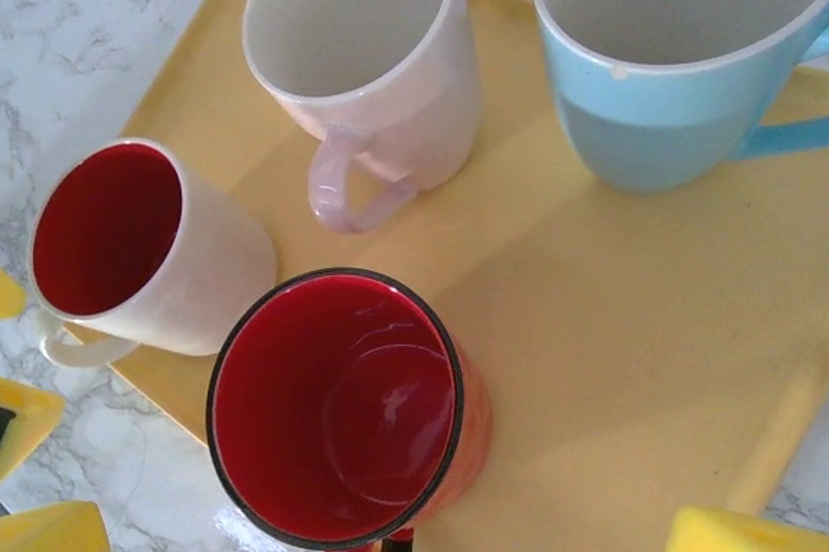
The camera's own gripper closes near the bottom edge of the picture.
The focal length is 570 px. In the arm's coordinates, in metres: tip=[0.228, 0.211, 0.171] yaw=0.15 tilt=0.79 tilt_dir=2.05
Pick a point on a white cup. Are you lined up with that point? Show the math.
White cup: pixel (362, 49)
Where the gripper would land if lowered vertically: (507, 509)
Gap right in the image ≈ -0.045 m
Gap up in the image ≈ 0.198 m
Image right, in the arm's axes = (cos(yaw), sin(yaw)) = (cos(0.15), sin(0.15)) = (0.989, 0.149)
Image up, in the arm's axes = (-sin(yaw), cos(yaw)) = (-0.149, 0.989)
Move = gap right × image right + gap up × image up = -0.045 × (0.989, 0.149) + 0.198 × (-0.149, 0.989) = (-0.074, 0.189) m
Target = tip + move = (0.228, 0.211) + (-0.074, 0.189) = (0.154, 0.400) m
Distance to move = √((-0.074)² + 0.189²) = 0.203 m
Lined up (within 0.02 m)? 0.203 ≥ 0.02, so no
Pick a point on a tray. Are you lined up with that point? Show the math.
Tray: pixel (653, 339)
Where the gripper would land if lowered vertically: (507, 509)
Gap right in the image ≈ 0.064 m
Gap up in the image ≈ 0.066 m
Image right, in the arm's axes = (cos(yaw), sin(yaw)) = (cos(0.15), sin(0.15)) = (0.989, 0.149)
Image up, in the arm's axes = (-sin(yaw), cos(yaw)) = (-0.149, 0.989)
Move = gap right × image right + gap up × image up = 0.064 × (0.989, 0.149) + 0.066 × (-0.149, 0.989) = (0.053, 0.075) m
Target = tip + move = (0.228, 0.211) + (0.053, 0.075) = (0.281, 0.286) m
Distance to move = √(0.053² + 0.075²) = 0.092 m
Lined up (within 0.02 m)? 0.092 ≥ 0.02, so no
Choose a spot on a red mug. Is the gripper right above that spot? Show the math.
Red mug: pixel (349, 417)
Where the gripper would land if lowered vertically: (507, 509)
Gap right in the image ≈ -0.067 m
Gap up in the image ≈ 0.039 m
Image right, in the arm's axes = (cos(yaw), sin(yaw)) = (cos(0.15), sin(0.15)) = (0.989, 0.149)
Image up, in the arm's axes = (-sin(yaw), cos(yaw)) = (-0.149, 0.989)
Move = gap right × image right + gap up × image up = -0.067 × (0.989, 0.149) + 0.039 × (-0.149, 0.989) = (-0.072, 0.029) m
Target = tip + move = (0.228, 0.211) + (-0.072, 0.029) = (0.156, 0.240) m
Distance to move = √((-0.072)² + 0.029²) = 0.078 m
Lined up (within 0.02 m)? 0.078 ≥ 0.02, so no
